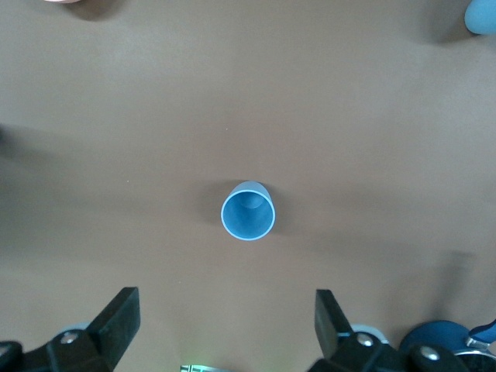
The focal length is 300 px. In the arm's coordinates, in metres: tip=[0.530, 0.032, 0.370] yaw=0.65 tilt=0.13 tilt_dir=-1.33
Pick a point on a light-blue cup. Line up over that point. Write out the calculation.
Light-blue cup: pixel (249, 212)
Where the gripper would land: (252, 172)
Error right in the image ≈ -0.006 m
Error up in the image ≈ -0.068 m
Image right, in the arm's axes = (cos(yaw), sin(yaw)) = (cos(0.65), sin(0.65)) = (0.796, 0.605)
Image up, in the arm's axes = (-sin(yaw), cos(yaw)) = (-0.605, 0.796)
Move = error right × image right + error up × image up = -0.006 × (0.796, 0.605) + (-0.068) × (-0.605, 0.796) = (0.036, -0.058) m
New position = tip + move = (0.530, 0.032) + (0.036, -0.058) = (0.566, -0.026) m
Length of the move = √(0.036² + (-0.058)²) = 0.068 m
Already lined up (within 0.02 m)? 0.068 ≥ 0.02, so no
